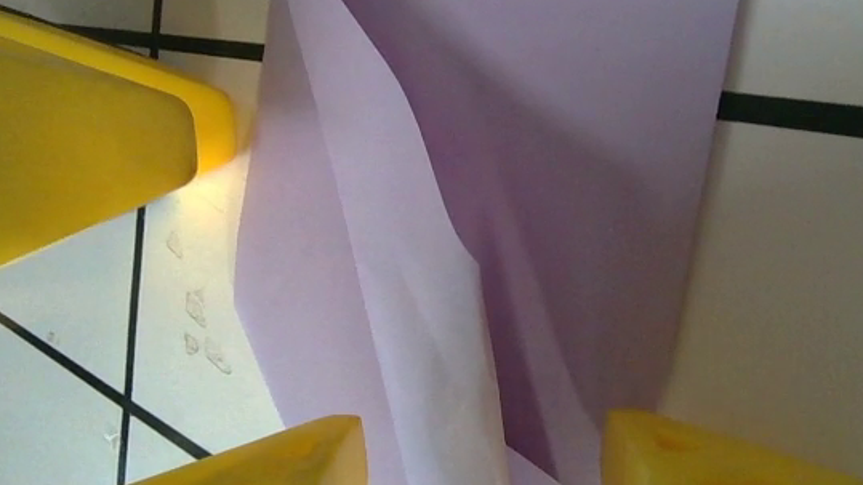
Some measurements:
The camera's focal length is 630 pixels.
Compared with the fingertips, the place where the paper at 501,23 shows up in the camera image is higher.
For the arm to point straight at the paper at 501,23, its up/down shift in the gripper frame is 5 cm up.
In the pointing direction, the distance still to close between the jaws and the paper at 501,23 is 4 cm.
